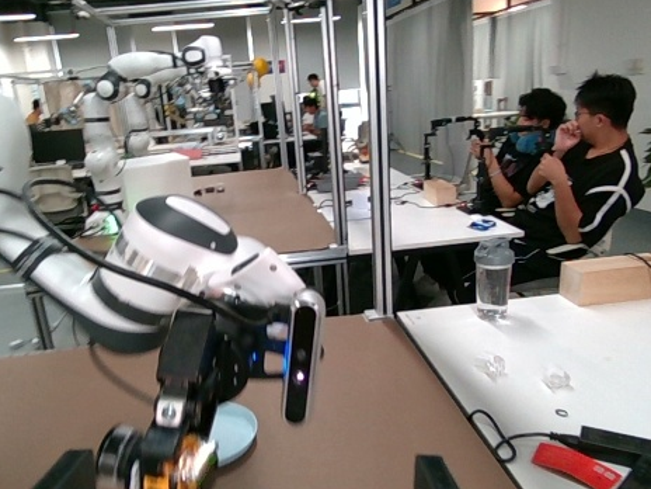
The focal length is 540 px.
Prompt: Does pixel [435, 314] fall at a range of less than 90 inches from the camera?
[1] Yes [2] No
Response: [1]

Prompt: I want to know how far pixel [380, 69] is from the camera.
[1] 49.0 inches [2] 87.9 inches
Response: [1]

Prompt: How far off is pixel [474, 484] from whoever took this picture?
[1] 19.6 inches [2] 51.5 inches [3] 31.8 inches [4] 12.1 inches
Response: [3]

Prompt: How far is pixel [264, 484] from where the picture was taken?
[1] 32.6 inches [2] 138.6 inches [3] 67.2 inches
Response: [1]

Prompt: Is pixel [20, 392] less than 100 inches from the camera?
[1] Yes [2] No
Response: [1]

